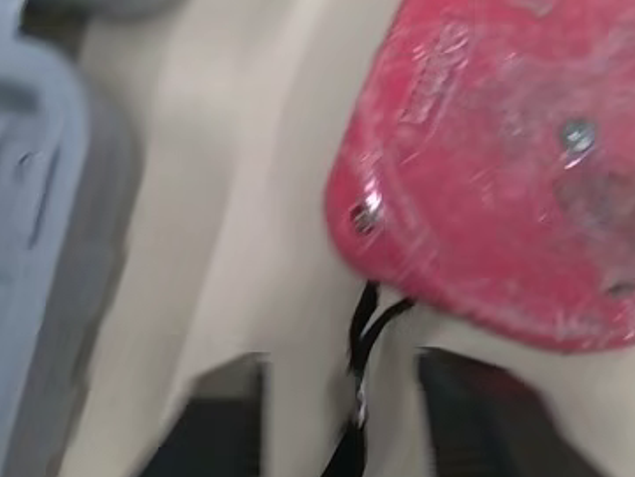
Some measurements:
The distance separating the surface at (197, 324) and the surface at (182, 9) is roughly 0.056 meters.
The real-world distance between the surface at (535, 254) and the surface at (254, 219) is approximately 0.047 meters.
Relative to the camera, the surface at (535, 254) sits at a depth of 0.098 meters.
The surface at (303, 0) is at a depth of 0.122 meters.
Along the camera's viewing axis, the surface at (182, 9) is 0.126 meters out.
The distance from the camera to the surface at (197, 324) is 0.121 meters.
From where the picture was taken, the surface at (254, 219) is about 0.120 meters away.
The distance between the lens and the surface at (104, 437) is 0.125 meters.
